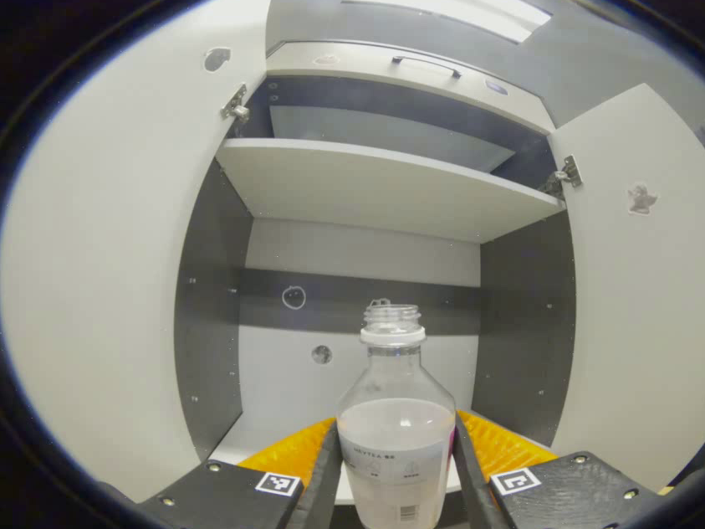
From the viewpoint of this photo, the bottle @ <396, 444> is nine centimetres away.
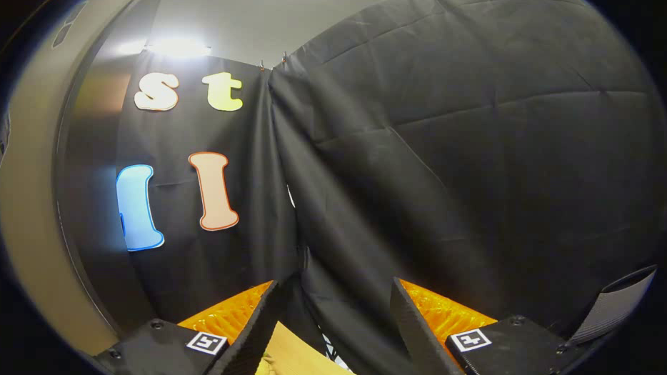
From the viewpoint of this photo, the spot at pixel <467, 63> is forty-one centimetres away.
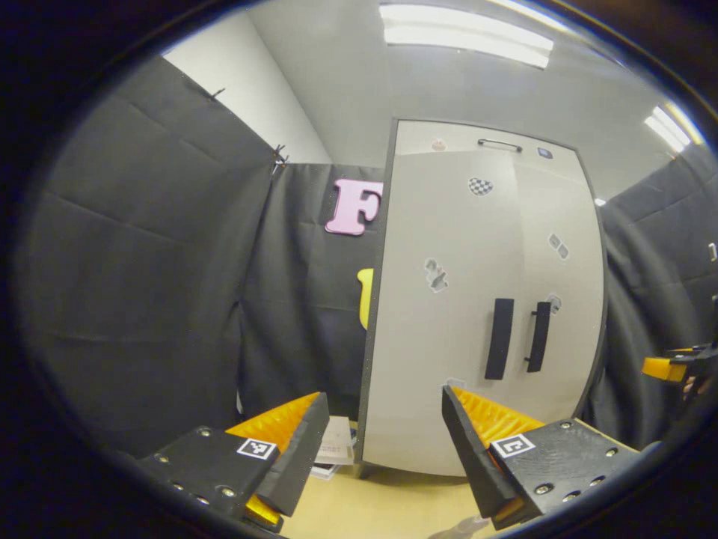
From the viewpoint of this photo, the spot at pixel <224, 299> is eighty-five centimetres away.
